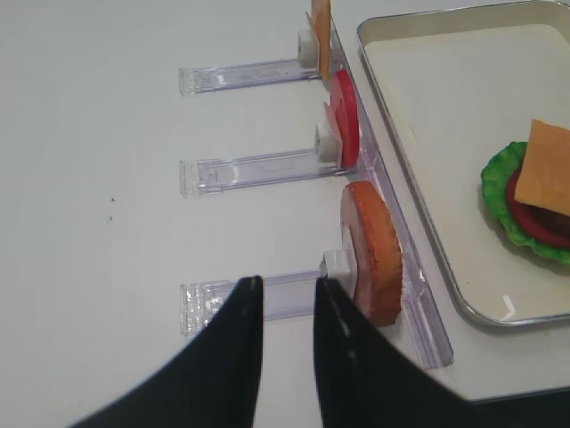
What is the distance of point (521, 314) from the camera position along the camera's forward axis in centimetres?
30.3

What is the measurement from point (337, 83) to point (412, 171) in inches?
3.91

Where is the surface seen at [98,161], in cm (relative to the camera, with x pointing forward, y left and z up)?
(41.2, 17.6, 3.0)

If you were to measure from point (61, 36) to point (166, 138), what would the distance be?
0.224 meters

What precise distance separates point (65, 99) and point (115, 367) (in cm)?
29.1

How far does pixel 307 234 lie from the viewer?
1.160 feet

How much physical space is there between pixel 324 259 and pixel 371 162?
0.123 m

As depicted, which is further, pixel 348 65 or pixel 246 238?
pixel 348 65

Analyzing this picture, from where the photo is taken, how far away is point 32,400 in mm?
299

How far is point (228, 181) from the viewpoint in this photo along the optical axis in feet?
1.276

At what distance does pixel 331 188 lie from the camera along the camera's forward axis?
0.376m

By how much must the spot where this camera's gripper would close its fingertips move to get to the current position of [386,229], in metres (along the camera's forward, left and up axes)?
(0.121, -0.055, 0.008)

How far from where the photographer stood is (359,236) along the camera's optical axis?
259 millimetres

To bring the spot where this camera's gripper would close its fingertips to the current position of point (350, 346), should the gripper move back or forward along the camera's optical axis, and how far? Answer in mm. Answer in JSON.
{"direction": "back", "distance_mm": 39}

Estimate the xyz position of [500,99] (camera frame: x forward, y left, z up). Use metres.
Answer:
(0.417, -0.204, 0.089)

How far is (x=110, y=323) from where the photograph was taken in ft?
1.065

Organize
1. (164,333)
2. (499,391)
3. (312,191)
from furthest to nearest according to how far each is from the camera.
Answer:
(312,191)
(164,333)
(499,391)

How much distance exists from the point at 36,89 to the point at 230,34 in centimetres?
21.8

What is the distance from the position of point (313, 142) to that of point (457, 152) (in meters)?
0.127

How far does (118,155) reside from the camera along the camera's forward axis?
0.414m

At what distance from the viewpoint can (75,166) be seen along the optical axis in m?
0.411

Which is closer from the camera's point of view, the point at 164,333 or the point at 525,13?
the point at 164,333

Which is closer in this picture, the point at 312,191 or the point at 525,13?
the point at 312,191

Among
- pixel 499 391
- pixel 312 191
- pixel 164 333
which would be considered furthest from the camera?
pixel 312 191

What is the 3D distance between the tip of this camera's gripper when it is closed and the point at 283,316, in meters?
0.204

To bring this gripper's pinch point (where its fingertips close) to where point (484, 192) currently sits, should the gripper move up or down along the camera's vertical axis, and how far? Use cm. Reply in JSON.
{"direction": "up", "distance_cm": 2.9}

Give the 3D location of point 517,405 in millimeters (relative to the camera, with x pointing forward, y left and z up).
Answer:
(271, -143, -130)
